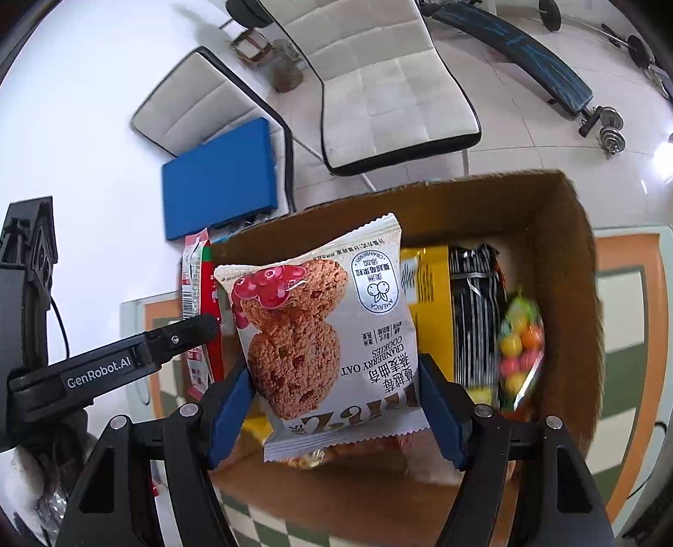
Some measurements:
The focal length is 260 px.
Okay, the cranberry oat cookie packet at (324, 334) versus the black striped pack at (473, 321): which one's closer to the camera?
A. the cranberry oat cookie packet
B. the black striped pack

A.

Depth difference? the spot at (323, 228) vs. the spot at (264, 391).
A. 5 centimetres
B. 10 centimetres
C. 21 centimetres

B.

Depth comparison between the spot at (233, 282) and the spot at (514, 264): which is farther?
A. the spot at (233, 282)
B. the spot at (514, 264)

B.

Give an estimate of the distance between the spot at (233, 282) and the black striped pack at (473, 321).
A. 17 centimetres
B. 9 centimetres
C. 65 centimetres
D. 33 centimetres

A.

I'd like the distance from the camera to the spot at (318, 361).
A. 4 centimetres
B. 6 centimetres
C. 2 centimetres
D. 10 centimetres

D.

